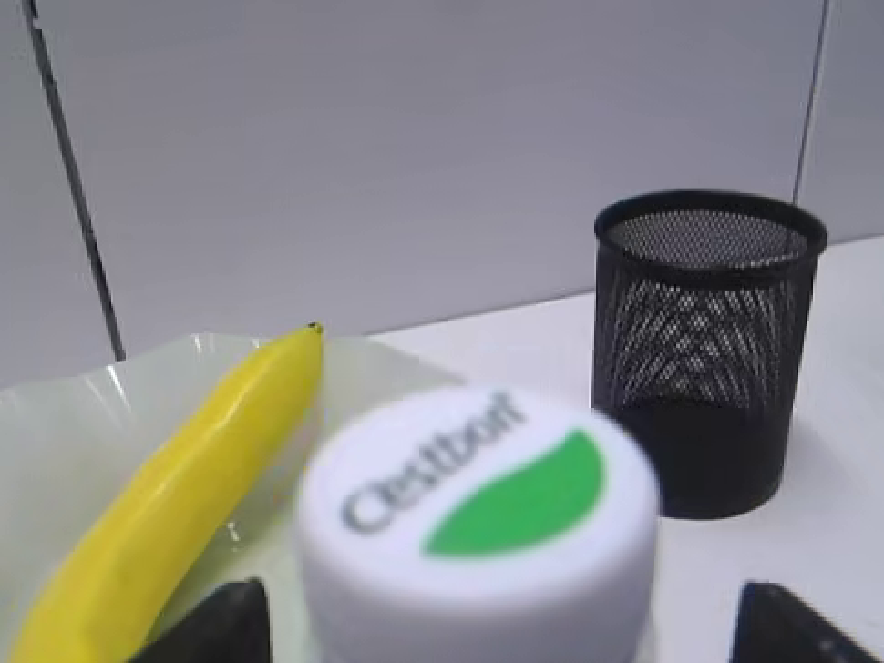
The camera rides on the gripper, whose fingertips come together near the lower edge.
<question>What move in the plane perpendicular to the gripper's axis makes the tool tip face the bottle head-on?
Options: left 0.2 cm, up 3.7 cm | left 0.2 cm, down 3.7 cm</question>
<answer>left 0.2 cm, up 3.7 cm</answer>
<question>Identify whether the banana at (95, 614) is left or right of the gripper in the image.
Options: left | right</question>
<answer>left</answer>
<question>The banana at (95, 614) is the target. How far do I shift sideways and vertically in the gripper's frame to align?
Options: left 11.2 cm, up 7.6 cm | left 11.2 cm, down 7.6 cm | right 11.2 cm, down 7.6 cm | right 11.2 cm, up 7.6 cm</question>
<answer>left 11.2 cm, down 7.6 cm</answer>
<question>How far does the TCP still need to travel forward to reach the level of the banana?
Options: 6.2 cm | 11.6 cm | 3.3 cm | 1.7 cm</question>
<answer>11.6 cm</answer>
